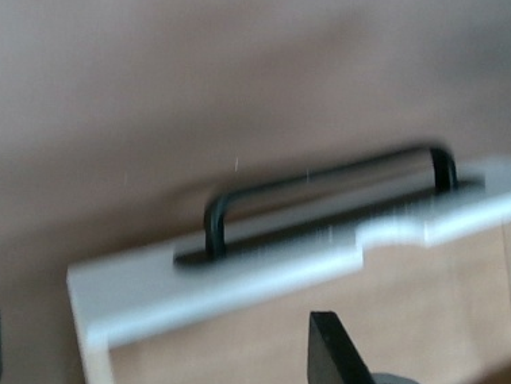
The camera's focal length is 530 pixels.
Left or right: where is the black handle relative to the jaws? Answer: right
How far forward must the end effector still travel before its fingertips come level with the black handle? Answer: 135 mm
